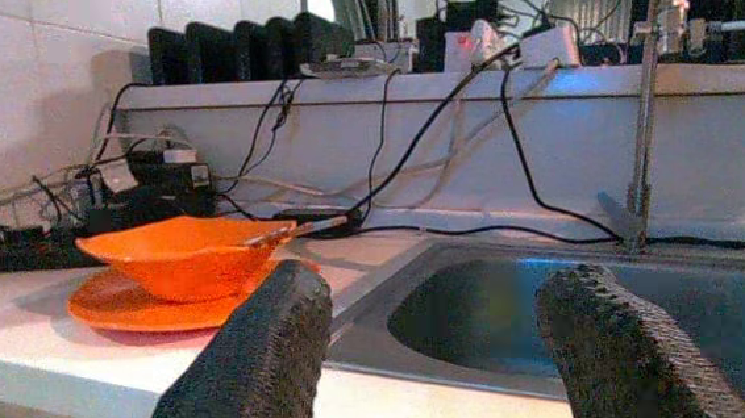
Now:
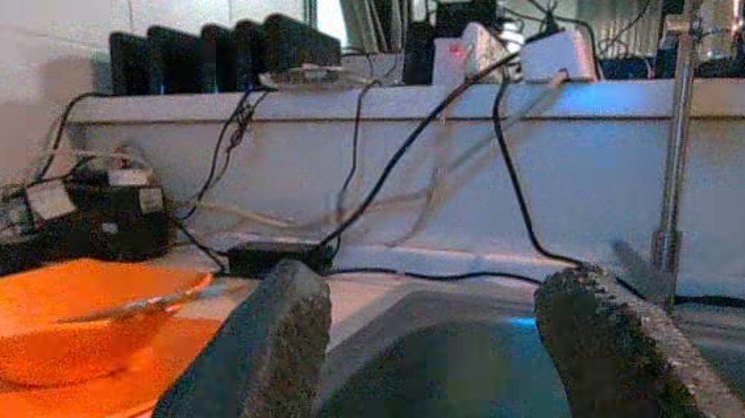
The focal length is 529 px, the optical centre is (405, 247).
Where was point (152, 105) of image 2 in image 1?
[195, 93]
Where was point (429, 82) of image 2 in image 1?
[441, 68]
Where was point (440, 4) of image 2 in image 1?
[449, 3]
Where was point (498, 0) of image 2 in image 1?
[498, 0]
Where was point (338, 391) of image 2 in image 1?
[402, 304]
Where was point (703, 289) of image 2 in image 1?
[668, 231]
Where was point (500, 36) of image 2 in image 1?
[499, 29]
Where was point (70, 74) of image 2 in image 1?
[113, 66]
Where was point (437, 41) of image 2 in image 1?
[447, 34]
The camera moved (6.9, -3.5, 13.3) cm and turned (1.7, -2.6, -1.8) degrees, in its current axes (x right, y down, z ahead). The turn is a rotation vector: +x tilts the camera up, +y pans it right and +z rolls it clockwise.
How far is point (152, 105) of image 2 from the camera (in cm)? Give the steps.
In image 1: (195, 93)
Lens distortion: small
With the camera's turn undone = (195, 93) rotated by (-1.7, 2.6, 1.8) degrees = (228, 106)
Disparity in x = 228 - 152 = 76 px
Pixels from centre = 228 - 405 = -177 px
Depth = (focal length × move right - pixels from centre × move ahead) / disparity = (529 × 6.9 - (-177) × 13.3) / 76 = (3650.1 - (-2354.1)) / 76 = 6004.2 / 76 = 79.0 cm
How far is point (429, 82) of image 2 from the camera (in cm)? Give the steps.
In image 1: (441, 68)
Lens distortion: small
With the camera's turn undone = (441, 68) rotated by (-1.7, 2.6, 1.8) degrees = (470, 86)
Disparity in x = 470 - 429 = 41 px
Pixels from centre = 470 - 405 = 65 px
Depth = (focal length × move right - pixels from centre × move ahead) / disparity = (529 × 6.9 - 65 × 13.3) / 41 = (3650.1 - 864.5) / 41 = 2785.6 / 41 = 67.9 cm
